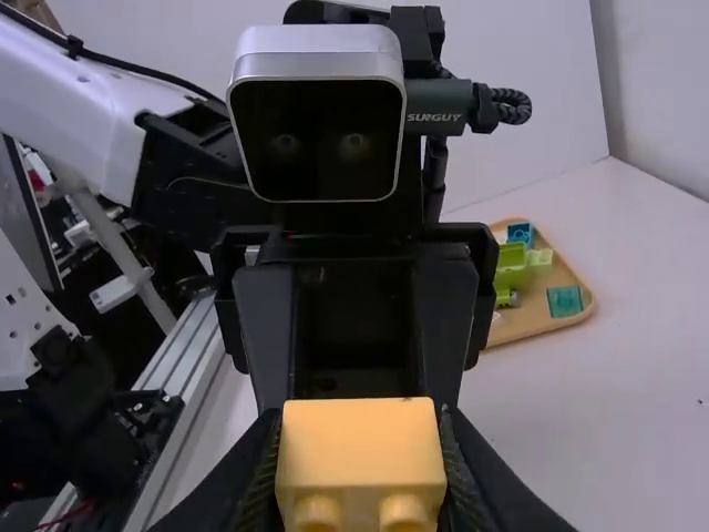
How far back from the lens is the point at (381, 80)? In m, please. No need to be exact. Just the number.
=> 0.10
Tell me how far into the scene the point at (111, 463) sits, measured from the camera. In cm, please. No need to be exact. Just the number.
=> 41
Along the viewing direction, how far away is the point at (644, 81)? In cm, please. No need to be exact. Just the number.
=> 63
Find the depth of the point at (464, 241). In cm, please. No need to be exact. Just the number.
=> 16
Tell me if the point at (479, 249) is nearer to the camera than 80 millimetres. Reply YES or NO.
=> NO
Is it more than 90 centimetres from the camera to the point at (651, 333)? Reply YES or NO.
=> NO
